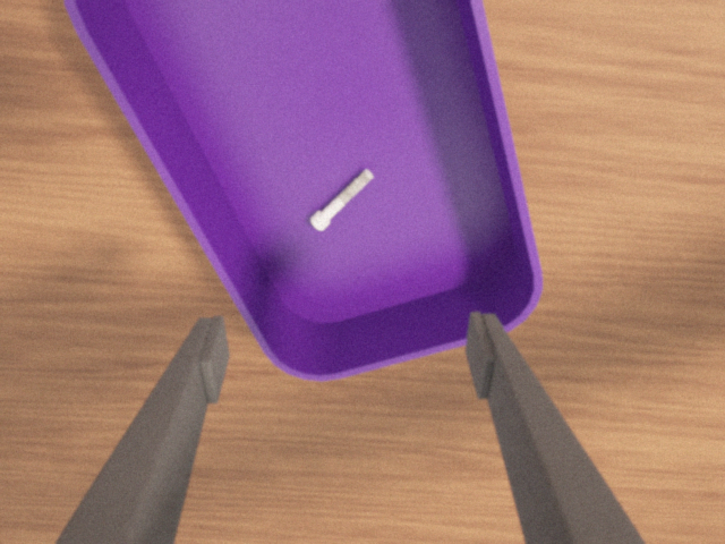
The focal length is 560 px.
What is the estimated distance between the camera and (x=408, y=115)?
0.627ft

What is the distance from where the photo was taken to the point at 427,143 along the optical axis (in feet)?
0.644

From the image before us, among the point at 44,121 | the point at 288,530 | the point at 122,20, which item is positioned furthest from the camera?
the point at 288,530

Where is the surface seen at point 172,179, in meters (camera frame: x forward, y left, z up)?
(0.169, 0.057, 0.028)

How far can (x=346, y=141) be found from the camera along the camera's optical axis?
19.6 cm

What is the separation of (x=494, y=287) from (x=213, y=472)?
0.180 metres

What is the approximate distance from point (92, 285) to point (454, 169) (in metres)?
0.154

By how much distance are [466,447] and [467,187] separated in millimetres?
144

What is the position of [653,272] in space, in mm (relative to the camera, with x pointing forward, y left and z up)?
(228, -118, 0)

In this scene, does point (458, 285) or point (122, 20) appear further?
point (458, 285)

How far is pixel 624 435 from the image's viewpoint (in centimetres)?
28.0

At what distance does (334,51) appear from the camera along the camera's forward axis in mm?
180

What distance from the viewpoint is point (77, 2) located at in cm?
14.4

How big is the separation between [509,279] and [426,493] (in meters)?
0.150

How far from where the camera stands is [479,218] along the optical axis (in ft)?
0.695

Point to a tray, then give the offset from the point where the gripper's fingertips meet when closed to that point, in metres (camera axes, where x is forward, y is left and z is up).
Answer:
(301, 135), offset (0.065, 0.018, 0.062)

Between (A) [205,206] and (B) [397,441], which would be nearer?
(A) [205,206]

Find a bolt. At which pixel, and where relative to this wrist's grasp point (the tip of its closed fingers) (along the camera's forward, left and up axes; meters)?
(340, 201), offset (0.073, 0.005, 0.040)

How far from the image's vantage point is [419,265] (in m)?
0.223
